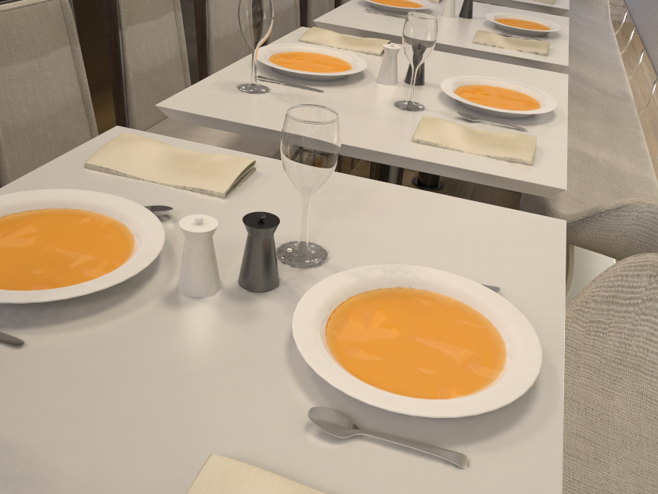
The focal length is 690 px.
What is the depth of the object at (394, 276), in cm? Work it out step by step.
Endpoints: (293, 314), (540, 369)
Physical span ≈ 32.8 cm
Span in pixels = √((540 − 293)² + (369 − 314)²) = 253 px
Distance = focal length × physical span / span in pixels = 690 × 32.8 / 253 = 89.5 cm
